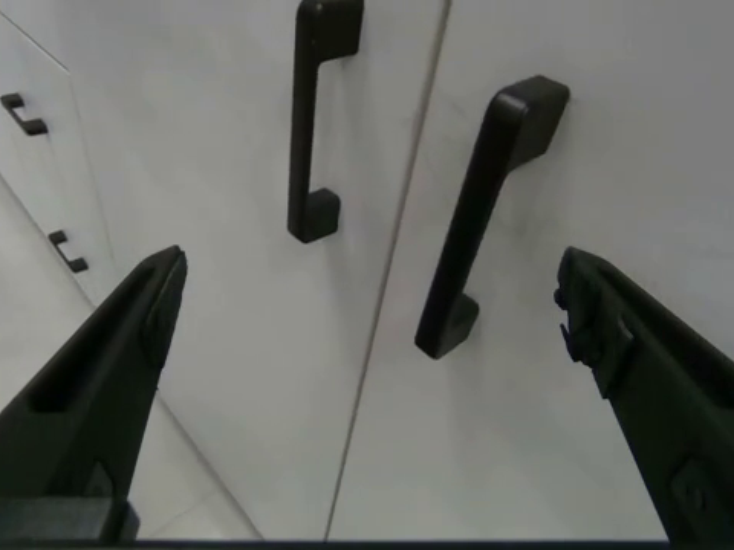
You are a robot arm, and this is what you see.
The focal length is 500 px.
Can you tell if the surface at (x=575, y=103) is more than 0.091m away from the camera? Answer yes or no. yes
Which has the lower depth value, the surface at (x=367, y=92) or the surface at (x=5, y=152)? the surface at (x=367, y=92)
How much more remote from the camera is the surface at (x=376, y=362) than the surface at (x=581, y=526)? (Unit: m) 0.061m
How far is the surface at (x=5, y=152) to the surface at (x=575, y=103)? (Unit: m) 1.063m
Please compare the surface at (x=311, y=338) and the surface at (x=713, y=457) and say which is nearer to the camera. the surface at (x=713, y=457)
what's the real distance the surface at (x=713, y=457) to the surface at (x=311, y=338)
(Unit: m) 0.222m
